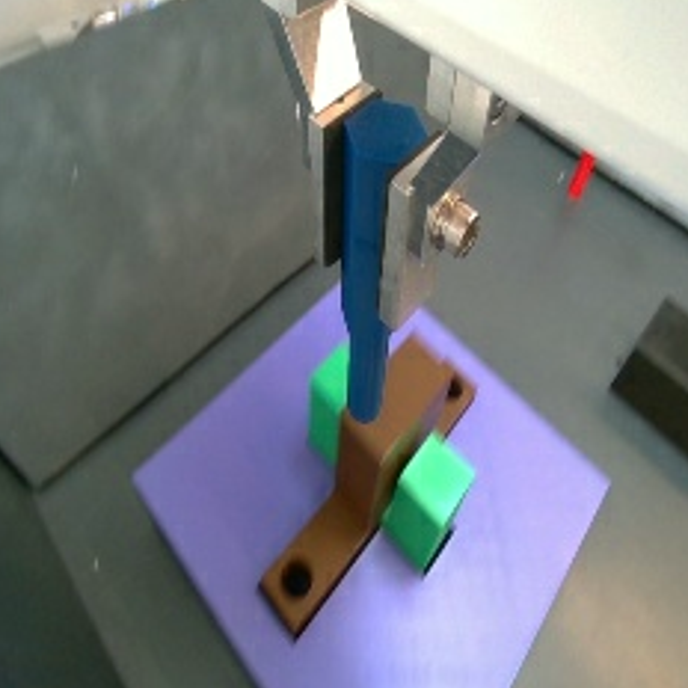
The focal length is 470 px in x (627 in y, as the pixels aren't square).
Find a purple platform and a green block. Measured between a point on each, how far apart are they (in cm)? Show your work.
Purple platform: at (392, 653), depth ≈ 26.2 cm
Green block: at (431, 490), depth ≈ 24.9 cm
Difference in the image plane ≈ 7.5 cm
Depth difference = 26.2 − 24.9 = 1.3 cm
Straight-line distance = √(difference in the image plane² + depth difference²) = √(7.5² + 1.3²) = 7.6 cm
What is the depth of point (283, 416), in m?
0.330
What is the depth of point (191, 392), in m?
0.400
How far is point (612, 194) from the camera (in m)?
0.571
